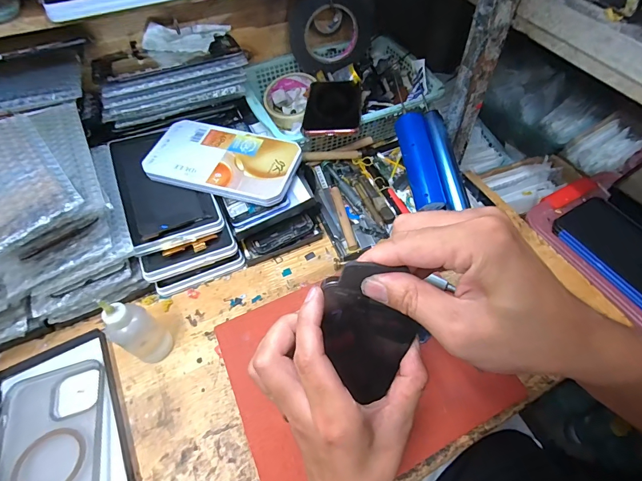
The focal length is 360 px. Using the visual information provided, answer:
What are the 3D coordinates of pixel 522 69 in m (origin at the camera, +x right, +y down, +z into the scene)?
(0.431, -0.364, 0.742)

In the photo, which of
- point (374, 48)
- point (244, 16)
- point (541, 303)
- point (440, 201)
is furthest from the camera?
point (374, 48)

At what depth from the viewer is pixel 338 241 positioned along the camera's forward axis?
446 mm

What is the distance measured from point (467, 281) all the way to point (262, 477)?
254mm

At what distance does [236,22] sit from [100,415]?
49.1 centimetres

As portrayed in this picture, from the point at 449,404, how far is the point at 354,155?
335mm

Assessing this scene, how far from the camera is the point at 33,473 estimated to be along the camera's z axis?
1.035ft

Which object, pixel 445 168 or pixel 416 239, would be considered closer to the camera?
pixel 416 239

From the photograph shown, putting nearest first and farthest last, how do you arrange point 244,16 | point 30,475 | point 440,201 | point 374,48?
point 30,475
point 440,201
point 244,16
point 374,48

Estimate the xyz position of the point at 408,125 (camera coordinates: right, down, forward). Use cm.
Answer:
(11.6, -15.1, 46.6)

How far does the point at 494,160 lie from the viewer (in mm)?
657

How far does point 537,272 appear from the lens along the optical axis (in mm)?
175

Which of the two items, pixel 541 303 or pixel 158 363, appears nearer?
pixel 541 303

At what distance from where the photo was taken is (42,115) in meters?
0.392

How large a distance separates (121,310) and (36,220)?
0.097m

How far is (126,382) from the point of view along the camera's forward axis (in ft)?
1.220

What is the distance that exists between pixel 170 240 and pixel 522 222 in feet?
1.404

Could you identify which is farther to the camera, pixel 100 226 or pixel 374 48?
pixel 374 48

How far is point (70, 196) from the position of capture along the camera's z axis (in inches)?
12.66

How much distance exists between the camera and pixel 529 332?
0.171 m

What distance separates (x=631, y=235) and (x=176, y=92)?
60.4cm

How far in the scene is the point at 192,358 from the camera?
15.01 inches

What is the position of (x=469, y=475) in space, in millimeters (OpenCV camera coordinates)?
(206, 322, 484)
